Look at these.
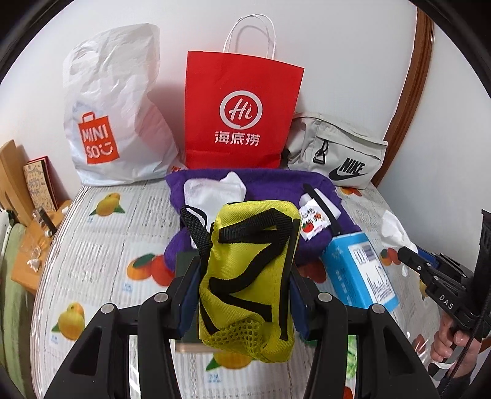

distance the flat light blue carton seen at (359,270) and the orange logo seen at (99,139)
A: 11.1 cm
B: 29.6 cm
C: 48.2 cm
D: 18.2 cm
C

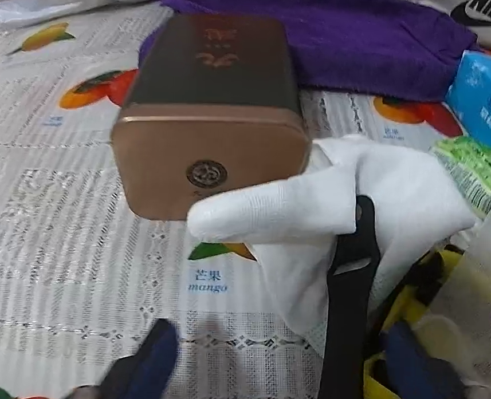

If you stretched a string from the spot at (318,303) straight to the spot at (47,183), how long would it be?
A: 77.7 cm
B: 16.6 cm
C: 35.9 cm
B

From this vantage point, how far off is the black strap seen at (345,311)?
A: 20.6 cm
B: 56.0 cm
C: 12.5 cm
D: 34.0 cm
C

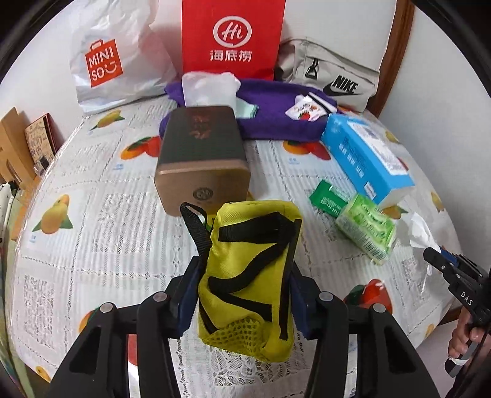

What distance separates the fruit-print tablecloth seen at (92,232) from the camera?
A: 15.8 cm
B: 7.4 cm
A

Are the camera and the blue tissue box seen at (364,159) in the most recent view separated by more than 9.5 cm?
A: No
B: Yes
B

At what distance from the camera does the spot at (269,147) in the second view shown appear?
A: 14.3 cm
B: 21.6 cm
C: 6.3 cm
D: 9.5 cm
A

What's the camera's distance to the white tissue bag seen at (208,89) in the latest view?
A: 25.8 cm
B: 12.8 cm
A

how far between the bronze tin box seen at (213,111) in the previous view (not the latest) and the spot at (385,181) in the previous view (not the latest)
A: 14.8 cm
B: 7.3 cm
B

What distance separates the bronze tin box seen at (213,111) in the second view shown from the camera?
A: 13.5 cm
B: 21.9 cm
A

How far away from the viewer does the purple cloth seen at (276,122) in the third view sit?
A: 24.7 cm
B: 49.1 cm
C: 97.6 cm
A

